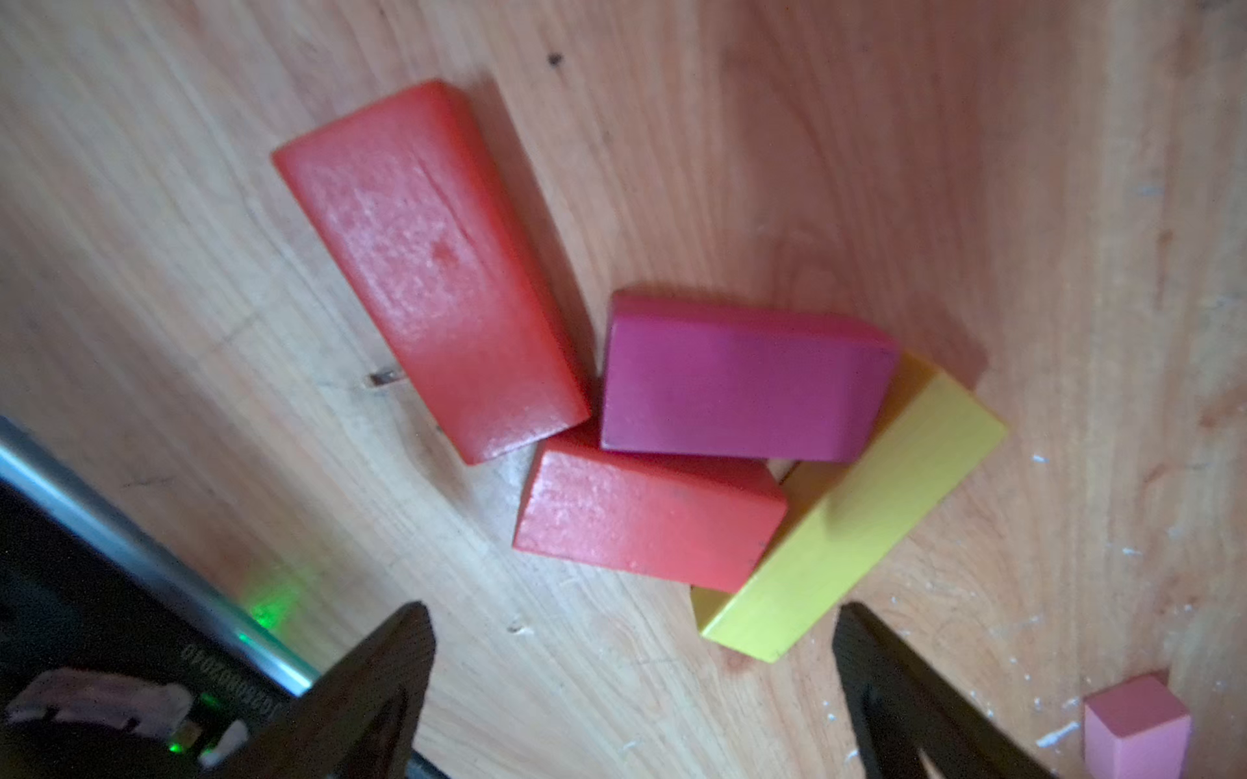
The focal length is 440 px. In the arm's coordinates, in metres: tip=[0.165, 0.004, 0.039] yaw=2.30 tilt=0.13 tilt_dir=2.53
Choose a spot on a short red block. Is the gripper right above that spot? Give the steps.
Short red block: pixel (647, 527)
Going straight down, the gripper lands at: (623, 571)
Error right in the picture ≈ 0.006 m
Error up in the picture ≈ 0.013 m
Picture right, in the arm's axes = (cos(yaw), sin(yaw)) = (cos(2.30), sin(2.30)) = (-0.666, 0.746)
Picture up, in the arm's axes = (-sin(yaw), cos(yaw)) = (-0.746, -0.666)
Move = error right · picture right + error up · picture up = 0.006 · (-0.666, 0.746) + 0.013 · (-0.746, -0.666) = (-0.014, -0.004) m
Target = tip + move = (0.165, 0.004) + (-0.014, -0.004) = (0.151, 0.000) m
Distance to move = √((-0.014)² + (-0.004)²) = 0.015 m
Lined up (within 0.02 m)? 0.015 < 0.02, so yes
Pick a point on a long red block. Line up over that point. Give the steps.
Long red block: pixel (433, 271)
Going straight down, the gripper lands at: (623, 571)
Error right in the picture ≈ -0.032 m
Error up in the picture ≈ 0.070 m
Picture right, in the arm's axes = (cos(yaw), sin(yaw)) = (cos(2.30), sin(2.30)) = (-0.666, 0.746)
Picture up, in the arm's axes = (-sin(yaw), cos(yaw)) = (-0.746, -0.666)
Move = error right · picture right + error up · picture up = -0.032 · (-0.666, 0.746) + 0.070 · (-0.746, -0.666) = (-0.031, -0.070) m
Target = tip + move = (0.165, 0.004) + (-0.031, -0.070) = (0.134, -0.066) m
Distance to move = √((-0.031)² + (-0.070)²) = 0.077 m
Lined up already (within 0.02 m)? 0.077 ≥ 0.02, so no
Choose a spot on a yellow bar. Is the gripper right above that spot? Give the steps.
Yellow bar: pixel (858, 527)
Going straight down, the gripper lands at: (623, 571)
Error right in the picture ≈ 0.061 m
Error up in the picture ≈ 0.006 m
Picture right, in the arm's axes = (cos(yaw), sin(yaw)) = (cos(2.30), sin(2.30)) = (-0.666, 0.746)
Picture up, in the arm's axes = (-sin(yaw), cos(yaw)) = (-0.746, -0.666)
Move = error right · picture right + error up · picture up = 0.061 · (-0.666, 0.746) + 0.006 · (-0.746, -0.666) = (-0.045, 0.042) m
Target = tip + move = (0.165, 0.004) + (-0.045, 0.042) = (0.120, 0.046) m
Distance to move = √((-0.045)² + 0.042²) = 0.062 m
Lined up (within 0.02 m)? 0.062 ≥ 0.02, so no
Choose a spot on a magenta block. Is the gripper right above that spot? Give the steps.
Magenta block: pixel (735, 378)
Going straight down, the gripper lands at: (623, 571)
Error right in the picture ≈ 0.024 m
Error up in the picture ≈ 0.048 m
Picture right, in the arm's axes = (cos(yaw), sin(yaw)) = (cos(2.30), sin(2.30)) = (-0.666, 0.746)
Picture up, in the arm's axes = (-sin(yaw), cos(yaw)) = (-0.746, -0.666)
Move = error right · picture right + error up · picture up = 0.024 · (-0.666, 0.746) + 0.048 · (-0.746, -0.666) = (-0.052, -0.014) m
Target = tip + move = (0.165, 0.004) + (-0.052, -0.014) = (0.113, -0.010) m
Distance to move = √((-0.052)² + (-0.014)²) = 0.054 m
Lined up (within 0.02 m)? 0.054 ≥ 0.02, so no
